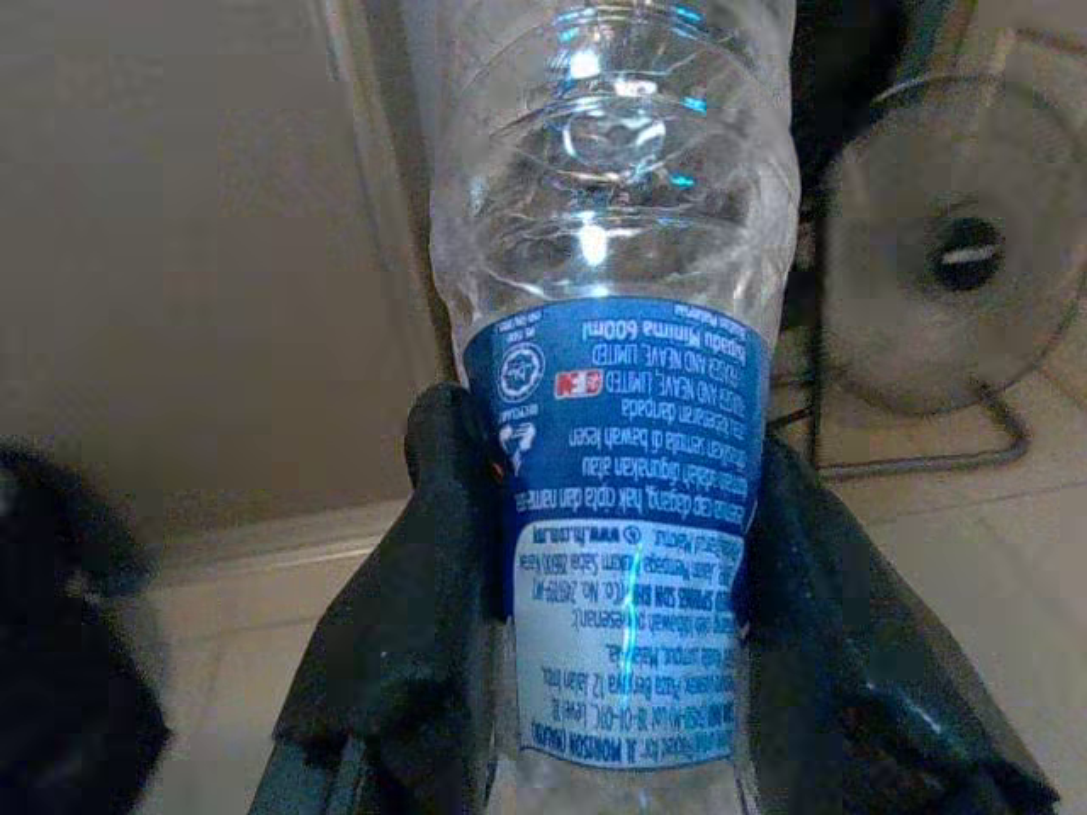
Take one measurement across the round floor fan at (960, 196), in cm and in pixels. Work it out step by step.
Physical size: about 43.7 cm
Endpoints: (935, 410), (974, 77)
Size in pixels = sqrt((974 - 935)^2 + (410 - 77)^2) = 335 px
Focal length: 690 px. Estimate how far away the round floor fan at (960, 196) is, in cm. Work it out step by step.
Depth = focal length * physical size / size in pixels = 690 * 43.7 / 335 = 90.0 cm
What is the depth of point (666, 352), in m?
0.07
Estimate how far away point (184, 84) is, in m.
0.62
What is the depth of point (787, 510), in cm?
7.4
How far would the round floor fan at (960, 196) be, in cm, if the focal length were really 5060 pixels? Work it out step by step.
Depth = focal length * physical size / size in pixels = 5060 * 43.7 / 335 = 660.1 cm
